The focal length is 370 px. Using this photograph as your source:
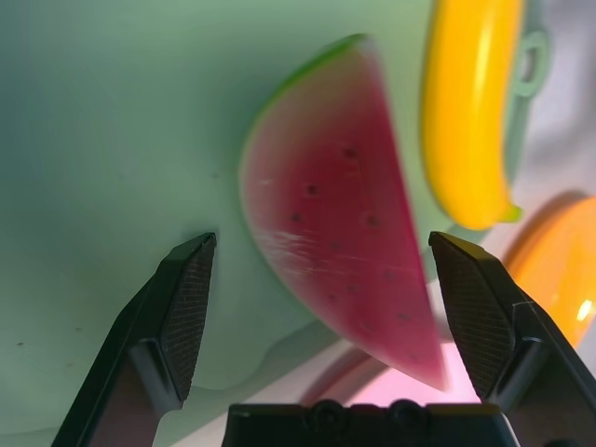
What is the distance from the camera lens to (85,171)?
4.17 inches

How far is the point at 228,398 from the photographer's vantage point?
0.16 metres

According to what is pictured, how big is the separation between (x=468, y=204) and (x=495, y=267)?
100 mm

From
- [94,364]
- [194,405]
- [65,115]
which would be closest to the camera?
[94,364]

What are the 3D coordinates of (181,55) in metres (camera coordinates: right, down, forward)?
(-0.034, -0.051, 0.110)

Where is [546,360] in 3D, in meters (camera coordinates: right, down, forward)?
(0.052, 0.028, 0.074)

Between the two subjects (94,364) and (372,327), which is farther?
(372,327)

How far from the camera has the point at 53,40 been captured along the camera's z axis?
94mm

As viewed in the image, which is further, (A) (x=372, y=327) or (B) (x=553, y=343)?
(A) (x=372, y=327)

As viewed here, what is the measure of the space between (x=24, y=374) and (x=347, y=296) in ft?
0.34

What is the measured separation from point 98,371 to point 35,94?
0.07m

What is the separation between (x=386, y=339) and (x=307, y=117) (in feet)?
0.26

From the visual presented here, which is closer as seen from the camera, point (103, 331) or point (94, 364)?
point (94, 364)

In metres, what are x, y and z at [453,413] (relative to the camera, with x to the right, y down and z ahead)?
(0.028, 0.033, 0.063)

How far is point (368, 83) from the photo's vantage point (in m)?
0.09

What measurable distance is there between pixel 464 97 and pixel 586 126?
0.18 metres

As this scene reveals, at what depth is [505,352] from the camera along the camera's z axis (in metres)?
0.08

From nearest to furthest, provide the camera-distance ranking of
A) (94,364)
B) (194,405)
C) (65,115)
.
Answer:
(94,364) < (65,115) < (194,405)

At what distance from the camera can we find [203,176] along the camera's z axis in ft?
0.41

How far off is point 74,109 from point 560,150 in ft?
0.98

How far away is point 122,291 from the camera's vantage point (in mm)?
121

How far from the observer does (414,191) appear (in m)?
0.19

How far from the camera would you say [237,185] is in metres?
0.13
